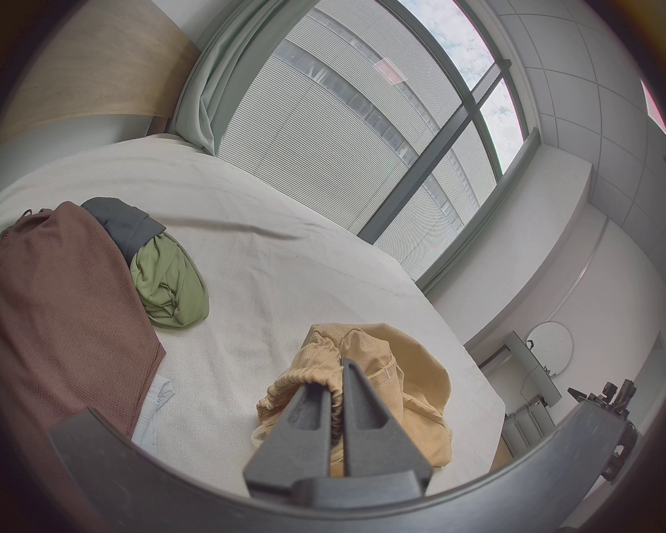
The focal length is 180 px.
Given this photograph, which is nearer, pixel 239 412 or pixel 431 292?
pixel 239 412

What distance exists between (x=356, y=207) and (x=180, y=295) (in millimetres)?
1354

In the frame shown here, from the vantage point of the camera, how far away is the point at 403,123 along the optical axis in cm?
105.0

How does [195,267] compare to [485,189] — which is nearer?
[195,267]

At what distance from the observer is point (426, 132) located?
113.5cm

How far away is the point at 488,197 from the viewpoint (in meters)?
1.538

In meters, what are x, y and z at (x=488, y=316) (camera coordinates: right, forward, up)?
(1.556, 1.400, -0.490)

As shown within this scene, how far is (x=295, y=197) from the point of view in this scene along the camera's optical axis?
116.0 cm

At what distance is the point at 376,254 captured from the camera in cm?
127.7

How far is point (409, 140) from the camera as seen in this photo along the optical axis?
3.770 feet

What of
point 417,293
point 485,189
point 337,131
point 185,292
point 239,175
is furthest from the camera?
point 485,189

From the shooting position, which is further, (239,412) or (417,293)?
(417,293)

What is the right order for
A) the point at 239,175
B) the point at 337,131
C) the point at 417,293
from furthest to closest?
the point at 417,293
the point at 337,131
the point at 239,175

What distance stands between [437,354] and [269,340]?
0.610 m

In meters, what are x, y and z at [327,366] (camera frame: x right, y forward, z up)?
(-0.002, 0.074, -0.045)

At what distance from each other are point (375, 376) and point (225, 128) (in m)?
1.162

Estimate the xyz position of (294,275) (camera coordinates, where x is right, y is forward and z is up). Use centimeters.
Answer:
(-9.1, 42.8, -1.9)

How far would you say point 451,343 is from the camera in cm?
78.9

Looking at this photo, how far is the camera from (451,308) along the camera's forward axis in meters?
1.716

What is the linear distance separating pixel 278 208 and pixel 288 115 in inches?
25.09

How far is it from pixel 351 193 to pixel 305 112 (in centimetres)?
63.6

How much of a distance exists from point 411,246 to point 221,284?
5.635 feet

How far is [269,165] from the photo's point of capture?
0.977 meters
